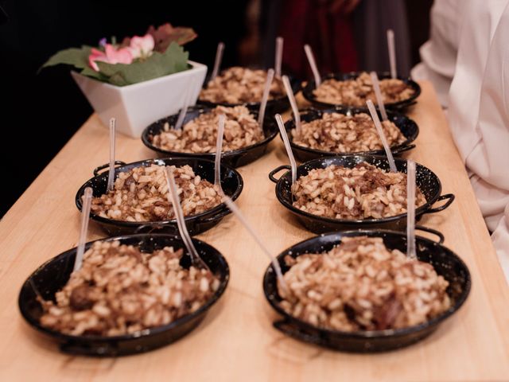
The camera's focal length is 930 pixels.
**Which is largest, the flower arrangement seen at (131, 56) or the cooked rice seen at (126, 292)?**
the flower arrangement

**Is the cooked rice seen at (126, 292) nearer the camera than the green leaf seen at (146, 67), or is it the reverse?**
the cooked rice

**Is the square white pot seen at (142, 98) nearer to the camera than the speckled black pan seen at (123, 342), or the other way round?**
the speckled black pan

**Camera distance of the flower arrangement seen at (131, 56), in centimeters?**
81.1 centimetres

